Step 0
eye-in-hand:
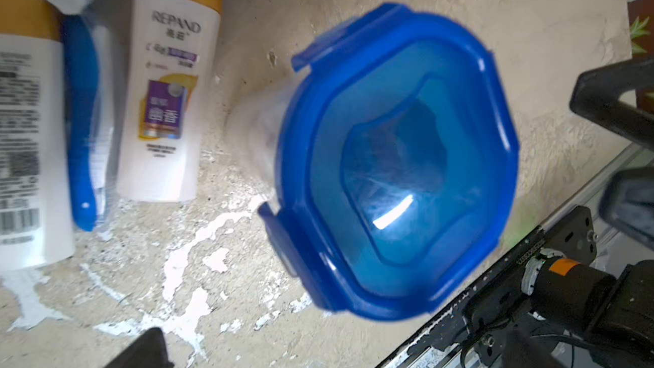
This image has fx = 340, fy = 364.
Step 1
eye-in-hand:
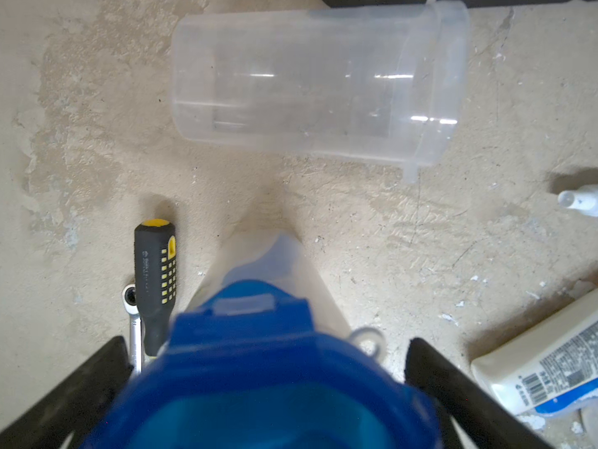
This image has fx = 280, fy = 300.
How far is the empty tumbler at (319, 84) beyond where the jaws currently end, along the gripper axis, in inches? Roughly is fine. About 3in.
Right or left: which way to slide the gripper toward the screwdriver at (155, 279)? Left.
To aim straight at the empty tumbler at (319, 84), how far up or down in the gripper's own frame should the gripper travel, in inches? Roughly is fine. Up by 3in.
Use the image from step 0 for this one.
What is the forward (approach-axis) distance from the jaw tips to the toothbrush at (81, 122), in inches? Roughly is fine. About 4in.
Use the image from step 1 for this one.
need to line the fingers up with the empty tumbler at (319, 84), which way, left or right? Right.
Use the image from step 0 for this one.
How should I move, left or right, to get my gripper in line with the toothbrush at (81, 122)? Left.
